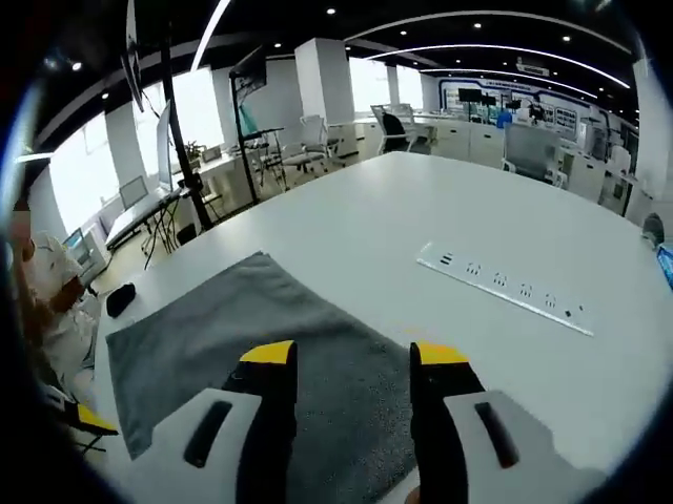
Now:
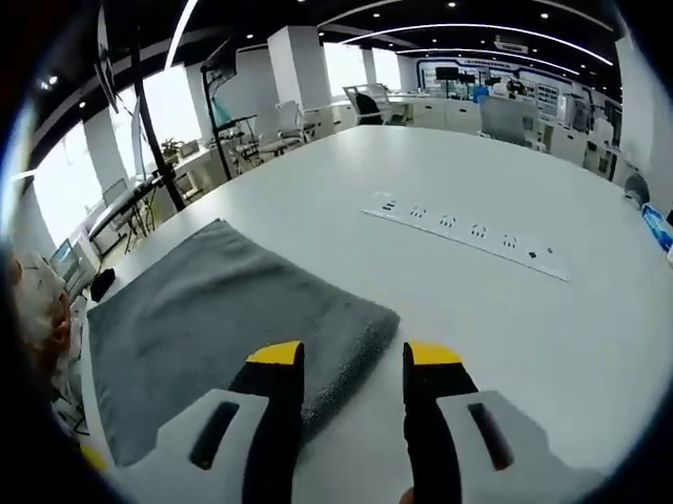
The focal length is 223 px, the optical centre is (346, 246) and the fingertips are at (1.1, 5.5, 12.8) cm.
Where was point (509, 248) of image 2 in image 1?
[549, 307]
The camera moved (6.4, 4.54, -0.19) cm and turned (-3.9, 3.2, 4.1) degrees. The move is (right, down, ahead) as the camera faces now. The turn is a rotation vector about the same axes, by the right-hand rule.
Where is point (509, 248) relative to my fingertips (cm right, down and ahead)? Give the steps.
Same point in image 1: (549, 307)
Lens distortion: too large to triangulate
Depth by eye ≈ 20.3 cm
Right of the camera ≈ 18.4 cm
Down from the camera ≈ 0.3 cm
Offset = (right, down, depth) - fingertips = (18.4, 0.3, 20.3) - (1.1, 5.5, 12.8) = (17.3, -5.2, 7.5) cm
Would closing now pinch that exact spot? no
